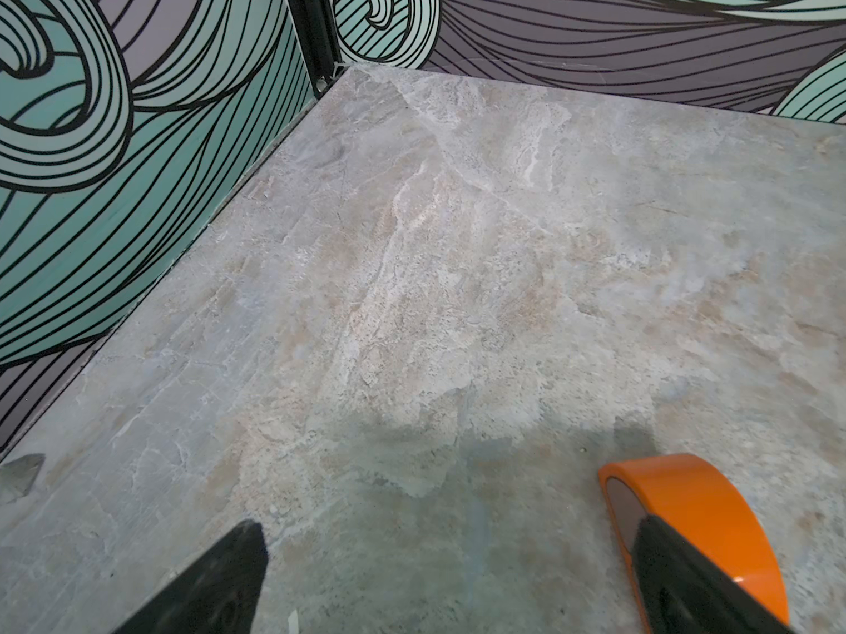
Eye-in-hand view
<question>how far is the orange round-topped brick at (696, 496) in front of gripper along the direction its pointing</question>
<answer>2.5 centimetres</answer>
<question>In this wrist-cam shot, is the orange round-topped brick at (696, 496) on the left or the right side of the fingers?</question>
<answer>Right</answer>
